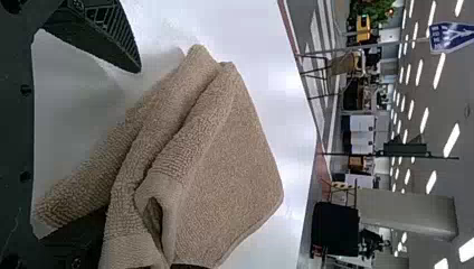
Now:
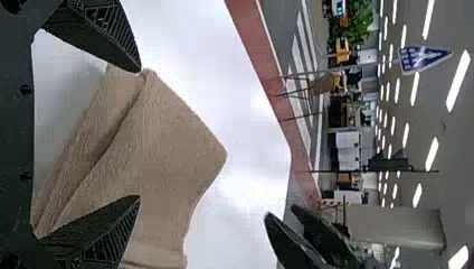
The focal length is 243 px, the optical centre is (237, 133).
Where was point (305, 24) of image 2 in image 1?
[326, 0]
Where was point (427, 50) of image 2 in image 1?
[461, 28]
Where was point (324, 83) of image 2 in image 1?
[344, 63]
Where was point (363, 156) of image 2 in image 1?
[378, 140]
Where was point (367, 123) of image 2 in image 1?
[383, 107]
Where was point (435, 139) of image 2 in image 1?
[456, 125]
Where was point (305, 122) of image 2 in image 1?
[320, 103]
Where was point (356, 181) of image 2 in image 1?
[368, 165]
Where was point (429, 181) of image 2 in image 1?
[445, 168]
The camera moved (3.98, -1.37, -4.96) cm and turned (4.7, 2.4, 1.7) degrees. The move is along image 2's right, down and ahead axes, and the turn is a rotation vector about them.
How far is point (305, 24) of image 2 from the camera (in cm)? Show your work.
Match in image 1: (326, 0)
Lens distortion: small
Corrected for the turn = (326, 0) rotated by (-4.7, -2.4, -1.7) degrees = (308, 24)
Disparity in x = 308 − 305 = 3 px, too small to triangulate
Depth ≈ 529.8 cm
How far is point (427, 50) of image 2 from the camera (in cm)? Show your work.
Match in image 1: (461, 28)
Lens distortion: small
Corrected for the turn = (461, 28) rotated by (-4.7, -2.4, -1.7) degrees = (434, 48)
Disparity in x = 434 − 427 = 7 px, too small to triangulate
Depth ≈ 278.6 cm
